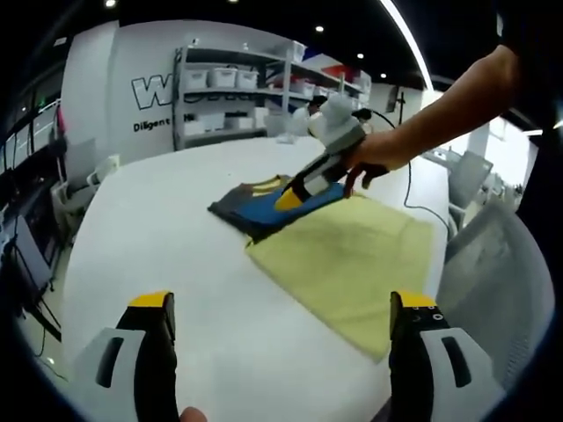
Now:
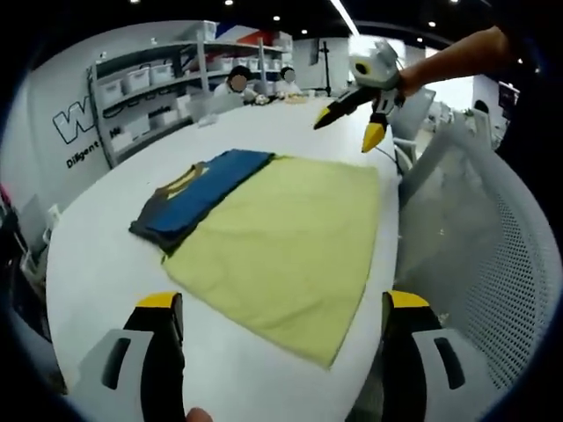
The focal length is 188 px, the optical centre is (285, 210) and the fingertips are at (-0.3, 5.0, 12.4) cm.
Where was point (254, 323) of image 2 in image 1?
[325, 316]
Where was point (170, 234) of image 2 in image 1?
[257, 225]
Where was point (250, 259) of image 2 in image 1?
[328, 267]
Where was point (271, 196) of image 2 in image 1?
[348, 223]
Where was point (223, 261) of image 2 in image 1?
[303, 261]
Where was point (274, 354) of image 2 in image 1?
[338, 343]
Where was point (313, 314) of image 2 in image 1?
[372, 320]
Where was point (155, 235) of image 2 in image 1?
[242, 221]
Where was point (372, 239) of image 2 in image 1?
[422, 279]
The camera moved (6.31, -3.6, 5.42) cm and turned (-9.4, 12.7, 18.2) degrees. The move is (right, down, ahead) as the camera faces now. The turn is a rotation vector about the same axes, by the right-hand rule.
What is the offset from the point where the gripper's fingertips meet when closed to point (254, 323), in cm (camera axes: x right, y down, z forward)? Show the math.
In image 1: (325, 316)
Lens distortion: too large to triangulate
Estimated depth ≈ 15.7 cm
Right of the camera ≈ -3.0 cm
Down from the camera ≈ 11.1 cm
Offset = (right, down, depth) − fingertips = (-3.0, 11.1, 15.7) − (-0.3, 5.0, 12.4) = (-2.7, 6.1, 3.3) cm
Would closing now pinch that exact spot? no
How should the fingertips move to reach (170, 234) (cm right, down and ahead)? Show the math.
In image 1: (257, 225)
Lens distortion: too large to triangulate
Estimated depth ≈ 24.7 cm
Right of the camera ≈ -17.6 cm
Down from the camera ≈ 3.7 cm
Offset = (right, down, depth) − fingertips = (-17.6, 3.7, 24.7) − (-0.3, 5.0, 12.4) = (-17.3, -1.3, 12.3) cm
Would closing now pinch that exact spot? no
